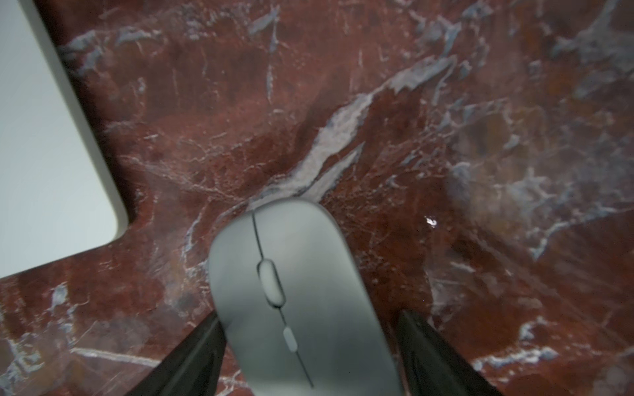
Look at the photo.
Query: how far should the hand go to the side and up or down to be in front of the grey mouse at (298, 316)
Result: left: 0.6 centimetres, up: 1.2 centimetres
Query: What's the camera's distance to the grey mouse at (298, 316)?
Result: about 8.4 centimetres
